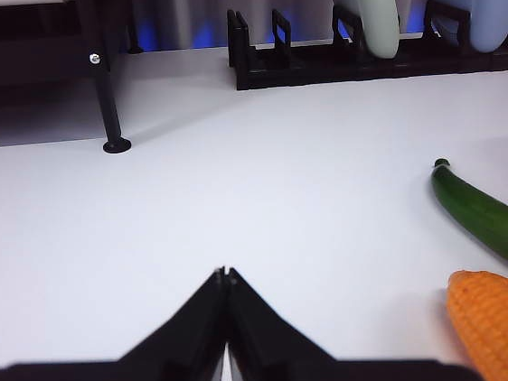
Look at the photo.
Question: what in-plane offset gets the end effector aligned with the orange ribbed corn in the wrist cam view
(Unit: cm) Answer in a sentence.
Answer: Centering the claw on the orange ribbed corn means moving it 12.4 cm right and 4.7 cm down.

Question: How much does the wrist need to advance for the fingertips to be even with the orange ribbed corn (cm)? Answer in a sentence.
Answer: The fingertips would draw level with the orange ribbed corn after a forward move of 5.7 cm.

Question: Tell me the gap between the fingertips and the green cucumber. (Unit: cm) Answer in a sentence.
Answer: The distance from the fingertips to the green cucumber is 22.9 cm.

